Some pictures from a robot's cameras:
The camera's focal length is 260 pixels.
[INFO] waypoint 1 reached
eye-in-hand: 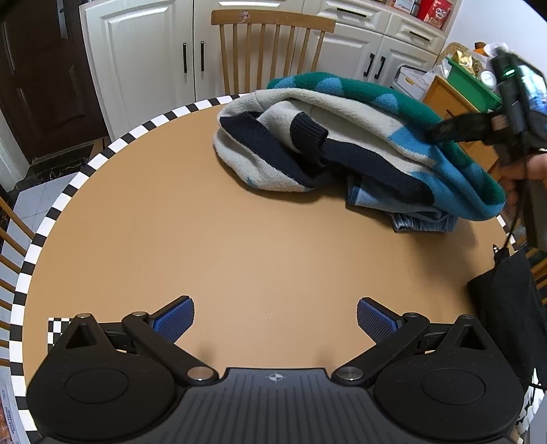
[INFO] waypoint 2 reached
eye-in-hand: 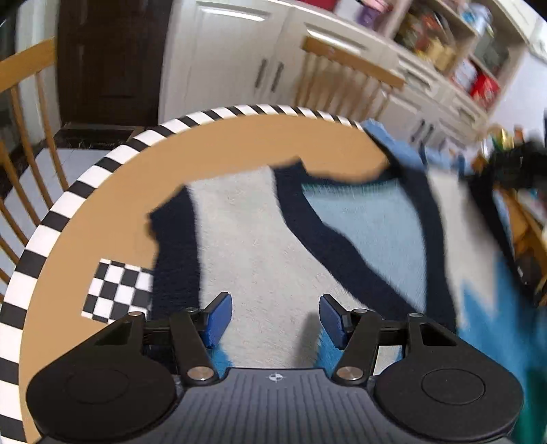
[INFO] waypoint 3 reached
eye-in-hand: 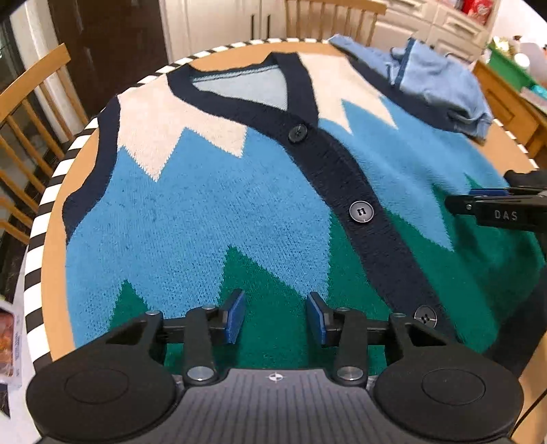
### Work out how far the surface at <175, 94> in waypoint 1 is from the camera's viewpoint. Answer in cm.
93.3

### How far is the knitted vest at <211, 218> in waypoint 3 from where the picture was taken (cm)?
19.2

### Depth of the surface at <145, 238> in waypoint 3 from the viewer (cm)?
18.1

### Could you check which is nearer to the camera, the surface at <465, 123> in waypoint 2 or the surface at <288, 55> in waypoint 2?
surface at <288, 55> in waypoint 2

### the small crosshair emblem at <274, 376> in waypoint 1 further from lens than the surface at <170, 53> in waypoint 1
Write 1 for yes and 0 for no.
0

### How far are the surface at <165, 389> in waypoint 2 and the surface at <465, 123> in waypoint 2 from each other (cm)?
172.3

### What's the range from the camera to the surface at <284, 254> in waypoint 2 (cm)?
20.5

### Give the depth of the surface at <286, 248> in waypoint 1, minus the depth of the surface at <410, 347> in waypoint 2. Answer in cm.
18.5

